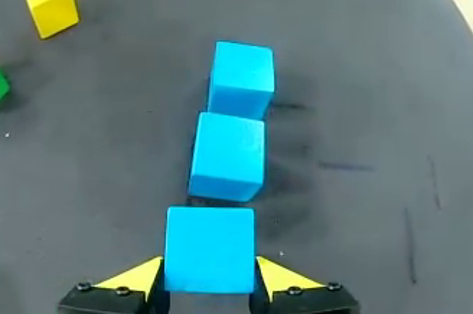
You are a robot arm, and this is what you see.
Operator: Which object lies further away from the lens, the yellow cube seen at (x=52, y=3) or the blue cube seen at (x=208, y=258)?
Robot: The yellow cube
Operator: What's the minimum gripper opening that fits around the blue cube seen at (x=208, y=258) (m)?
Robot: ~0.030 metres
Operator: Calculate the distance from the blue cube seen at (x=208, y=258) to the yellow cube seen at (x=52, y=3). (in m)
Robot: ~0.180 metres
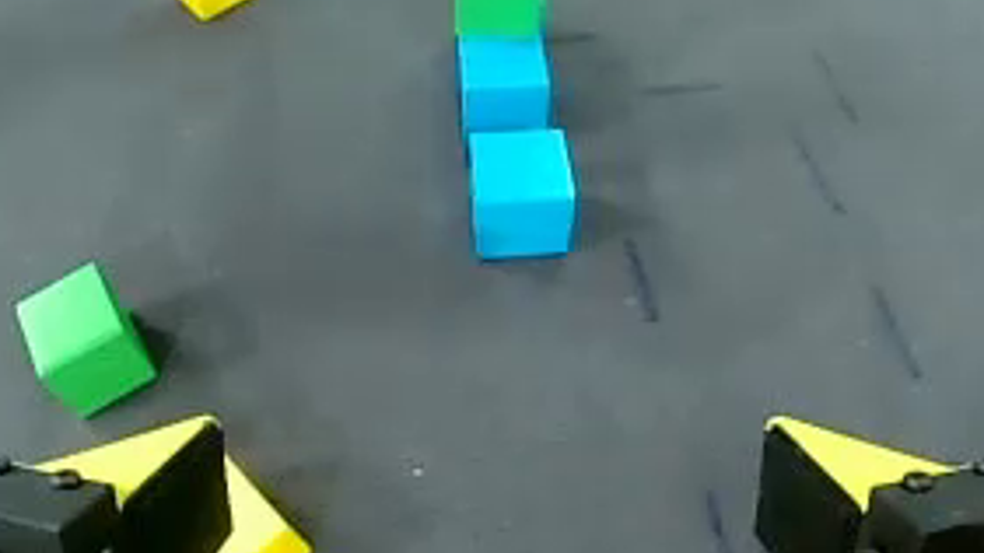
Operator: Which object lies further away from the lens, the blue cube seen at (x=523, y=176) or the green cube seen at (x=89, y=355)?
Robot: The blue cube
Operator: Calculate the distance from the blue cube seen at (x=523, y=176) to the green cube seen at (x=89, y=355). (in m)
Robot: ~0.141 metres
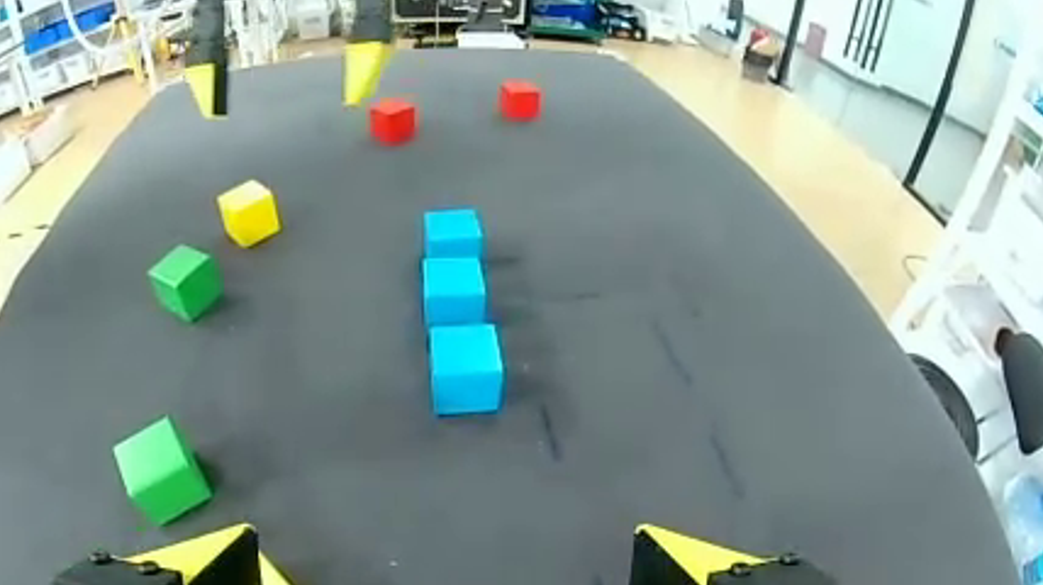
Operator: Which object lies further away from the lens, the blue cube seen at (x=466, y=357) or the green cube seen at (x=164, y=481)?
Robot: The blue cube
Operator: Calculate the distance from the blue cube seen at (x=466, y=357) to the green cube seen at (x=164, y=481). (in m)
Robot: ~0.140 metres
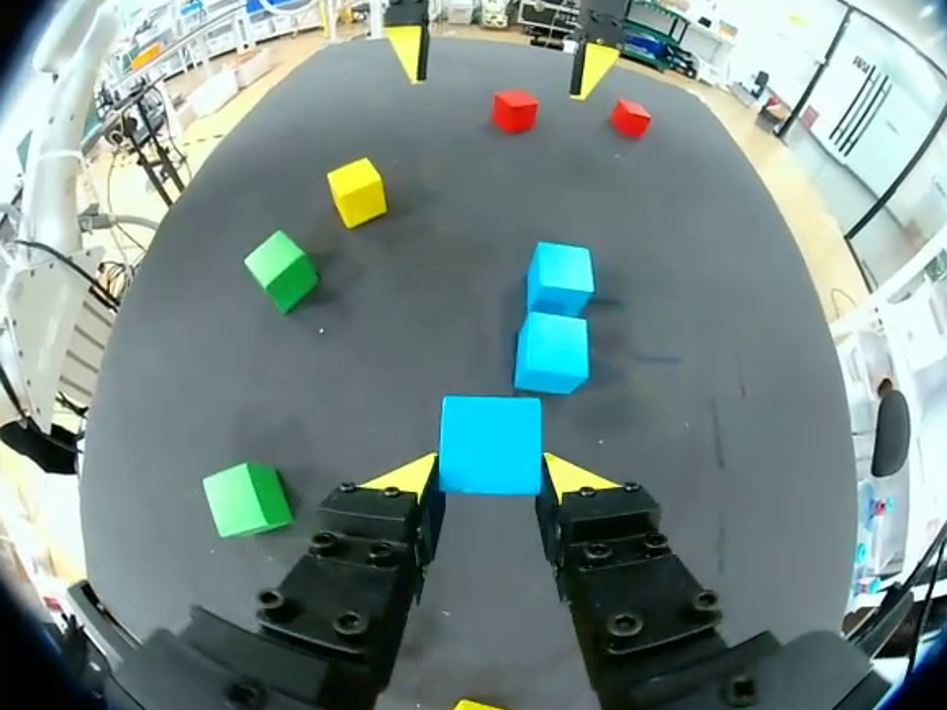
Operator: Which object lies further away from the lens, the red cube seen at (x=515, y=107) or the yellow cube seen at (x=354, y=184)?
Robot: The red cube
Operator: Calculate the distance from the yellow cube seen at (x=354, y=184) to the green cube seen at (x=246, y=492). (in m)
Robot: ~0.182 metres
